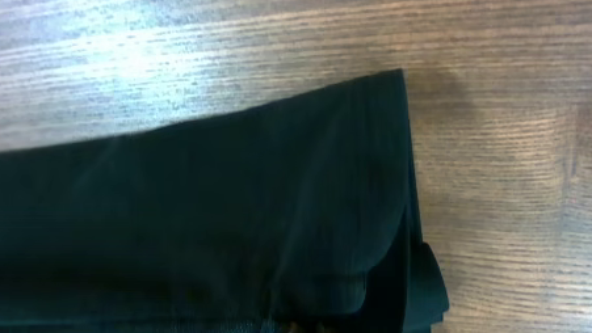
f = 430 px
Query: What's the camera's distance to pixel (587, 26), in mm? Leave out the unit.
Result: 157
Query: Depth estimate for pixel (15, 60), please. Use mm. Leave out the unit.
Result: 238
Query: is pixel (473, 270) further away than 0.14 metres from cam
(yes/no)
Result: Yes.
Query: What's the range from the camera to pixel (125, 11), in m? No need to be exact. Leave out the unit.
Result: 0.21
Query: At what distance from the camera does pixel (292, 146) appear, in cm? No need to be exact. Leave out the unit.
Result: 20
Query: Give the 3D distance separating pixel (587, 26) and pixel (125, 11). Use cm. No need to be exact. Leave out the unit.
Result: 20
